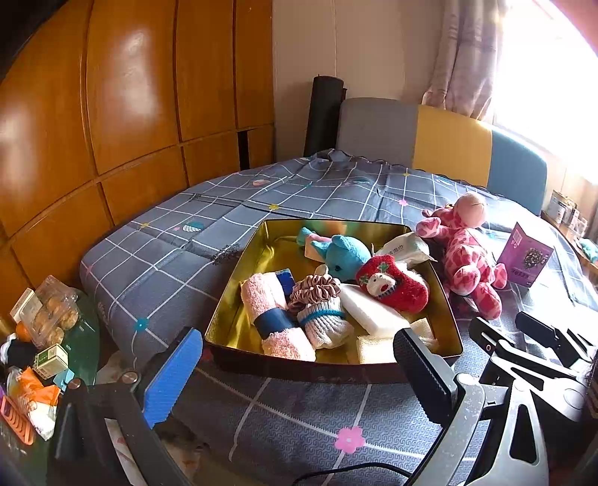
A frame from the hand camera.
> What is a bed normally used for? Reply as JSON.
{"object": "bed", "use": "sleeping or resting"}
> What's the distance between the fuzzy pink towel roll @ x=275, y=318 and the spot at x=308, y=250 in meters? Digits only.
0.157
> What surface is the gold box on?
It is on a bed with a dark blue-grey, white-lined cover.
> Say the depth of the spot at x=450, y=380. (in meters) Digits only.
0.062
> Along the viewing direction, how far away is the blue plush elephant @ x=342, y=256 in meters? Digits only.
0.307
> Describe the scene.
A shallow box with a shiny gold interior holds soft toys, rolled cloths and pale packages on a bed. A pink patterned plush toy and a purple card are beside it, and black robotic grippers reach in from the lower edge. Curved wood panelling and a bright window are in the background.
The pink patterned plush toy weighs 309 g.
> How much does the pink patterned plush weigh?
309 g
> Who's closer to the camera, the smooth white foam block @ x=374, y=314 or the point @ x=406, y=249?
smooth white foam block
